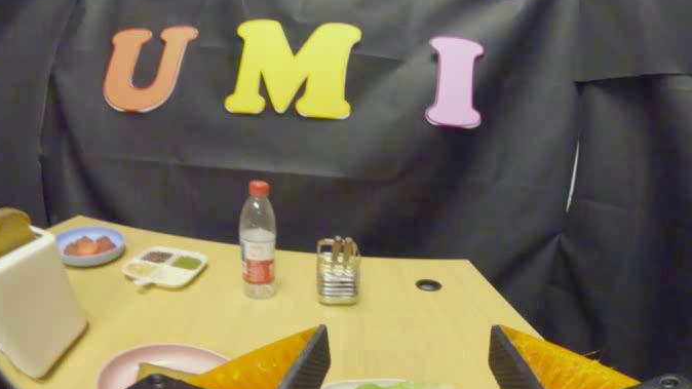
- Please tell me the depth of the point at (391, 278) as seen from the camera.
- Approx. 700 mm
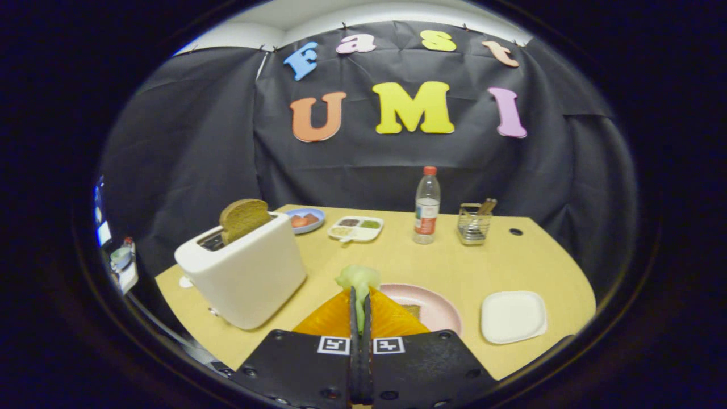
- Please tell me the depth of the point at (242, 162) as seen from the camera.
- Approx. 818 mm
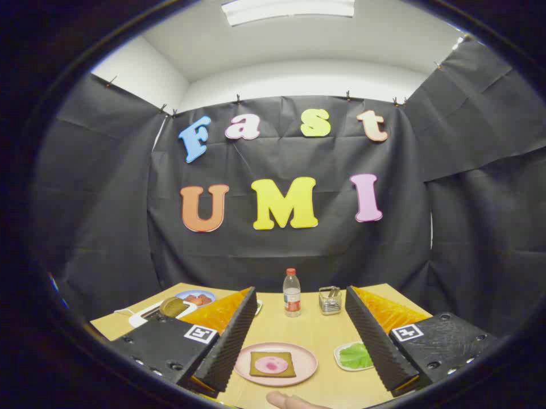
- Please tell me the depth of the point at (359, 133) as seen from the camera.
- Approx. 984 mm
